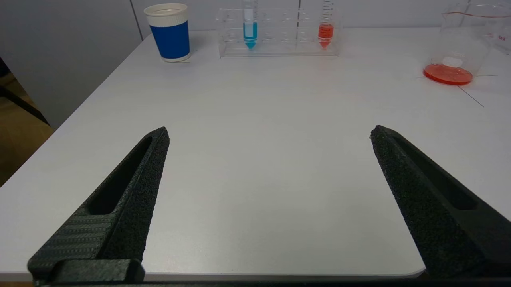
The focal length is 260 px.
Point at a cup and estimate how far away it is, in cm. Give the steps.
Position in the image: (167, 15)
Opposite edges: (153, 33), (188, 31)
Size in pixels = √((188 - 153)² + (33 - 31)²) = 35 px
Actual size ≈ 6.4 cm
Depth = focal length × actual size / size in pixels = 260 × 6.4 / 35 = 47.5 cm
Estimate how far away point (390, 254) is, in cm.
21.5
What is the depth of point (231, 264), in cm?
21.3
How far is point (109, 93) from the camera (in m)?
0.431
